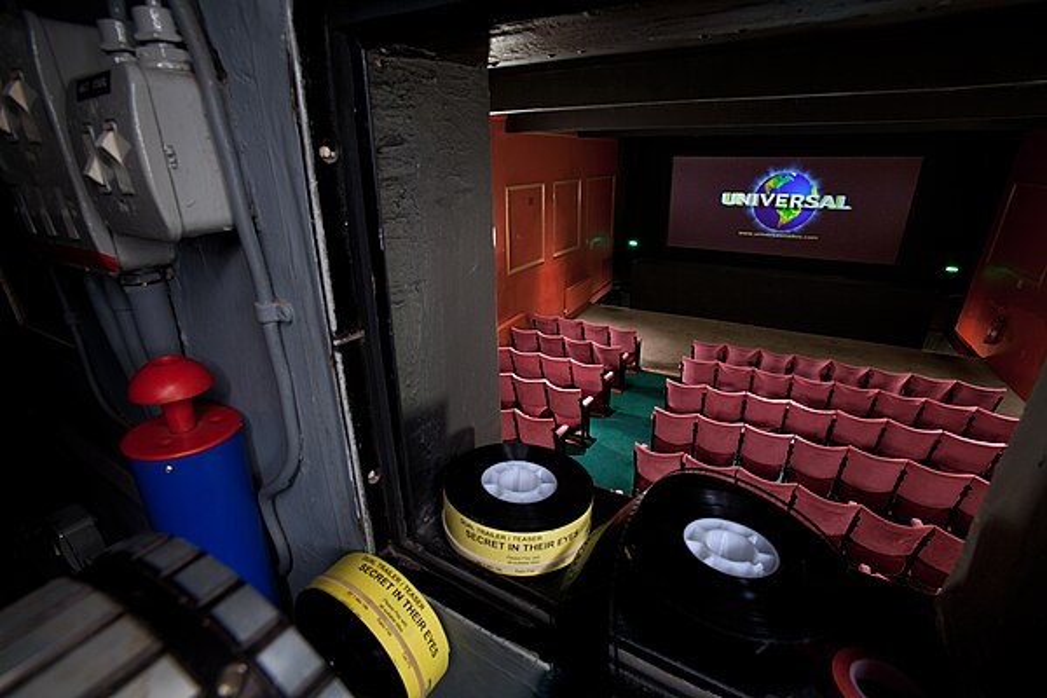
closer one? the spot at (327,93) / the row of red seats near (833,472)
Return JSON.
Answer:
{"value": "spot at (327,93)"}
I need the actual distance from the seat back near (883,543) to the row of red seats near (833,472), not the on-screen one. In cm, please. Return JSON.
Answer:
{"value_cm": 89}
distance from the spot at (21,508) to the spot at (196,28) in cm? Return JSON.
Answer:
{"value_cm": 295}
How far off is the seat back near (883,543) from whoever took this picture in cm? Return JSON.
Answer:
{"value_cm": 390}
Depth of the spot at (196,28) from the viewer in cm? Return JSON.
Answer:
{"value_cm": 157}
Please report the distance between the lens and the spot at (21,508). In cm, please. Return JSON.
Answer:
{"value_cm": 315}
